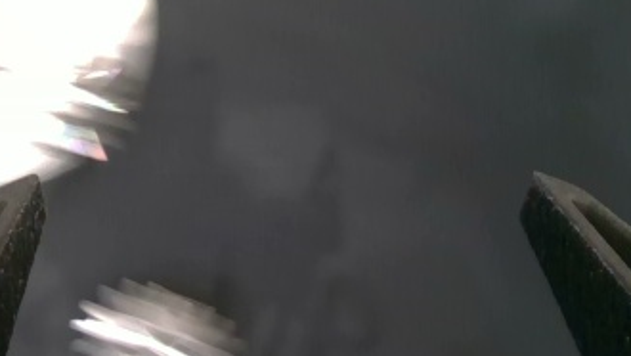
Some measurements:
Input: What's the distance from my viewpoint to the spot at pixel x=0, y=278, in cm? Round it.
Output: Roughly 9 cm.
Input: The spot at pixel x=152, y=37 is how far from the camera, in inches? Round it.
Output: The camera is 10 in from the spot at pixel x=152, y=37.
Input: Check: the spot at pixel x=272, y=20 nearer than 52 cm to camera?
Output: yes
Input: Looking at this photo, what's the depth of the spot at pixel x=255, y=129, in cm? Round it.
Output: I'd say 27 cm.
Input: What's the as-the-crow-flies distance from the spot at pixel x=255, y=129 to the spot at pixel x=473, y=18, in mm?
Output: I get 103 mm.
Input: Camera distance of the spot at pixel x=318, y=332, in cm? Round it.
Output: 29 cm.
